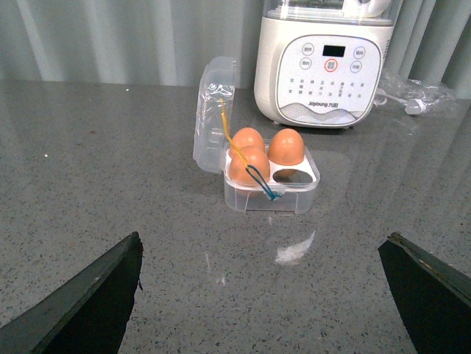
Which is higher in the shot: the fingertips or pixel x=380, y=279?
The fingertips.

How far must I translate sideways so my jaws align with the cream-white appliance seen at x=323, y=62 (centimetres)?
Right by 12.0 centimeters.

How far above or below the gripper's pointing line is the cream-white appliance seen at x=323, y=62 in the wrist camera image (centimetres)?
Up by 0.7 centimeters.

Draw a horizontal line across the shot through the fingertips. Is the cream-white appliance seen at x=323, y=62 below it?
No.

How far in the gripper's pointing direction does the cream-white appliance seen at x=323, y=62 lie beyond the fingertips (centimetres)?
37.6 centimeters.

